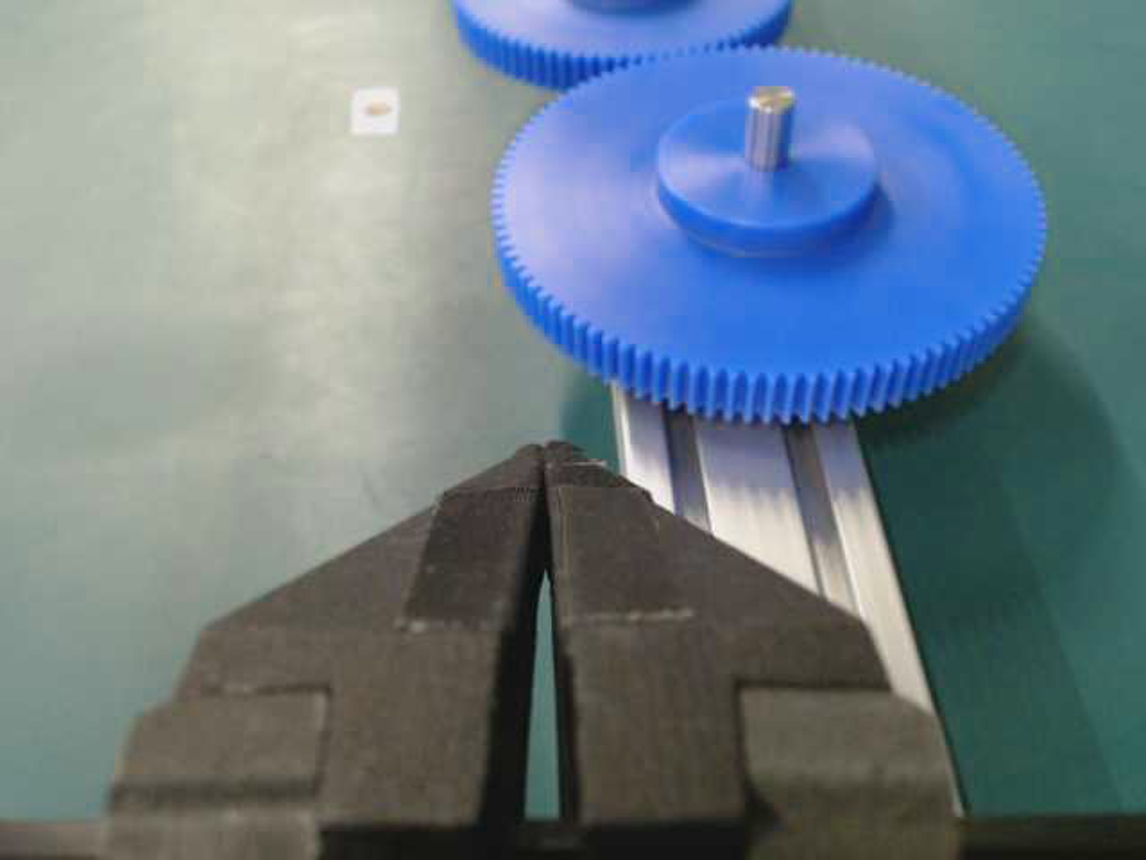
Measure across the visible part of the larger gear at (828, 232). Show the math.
Real size ≈ 14.7 cm
Opposite edges: (498, 248), (1044, 222)
Size in pixels = sqrt((1044 - 498)^2 + (248 - 222)^2) = 547 px
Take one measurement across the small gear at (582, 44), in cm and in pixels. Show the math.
Real size ≈ 10.4 cm
Opposite edges: (468, 44), (767, 44)
Size in pixels = 767 - 468 = 299 px
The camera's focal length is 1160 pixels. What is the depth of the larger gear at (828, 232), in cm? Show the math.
Depth = focal length * real size / size in pixels = 1160 * 14.7 / 547 = 31.2 cm
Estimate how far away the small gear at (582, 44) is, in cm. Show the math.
Depth = focal length * real size / size in pixels = 1160 * 10.4 / 299 = 40.3 cm
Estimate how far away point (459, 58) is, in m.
0.483
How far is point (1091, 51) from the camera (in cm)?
46.8
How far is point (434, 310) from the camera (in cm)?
37.8
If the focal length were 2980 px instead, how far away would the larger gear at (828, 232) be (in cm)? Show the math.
Depth = focal length * real size / size in pixels = 2980 * 14.7 / 547 = 80.1 cm
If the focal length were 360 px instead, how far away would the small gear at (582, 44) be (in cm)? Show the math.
Depth = focal length * real size / size in pixels = 360 * 10.4 / 299 = 12.5 cm
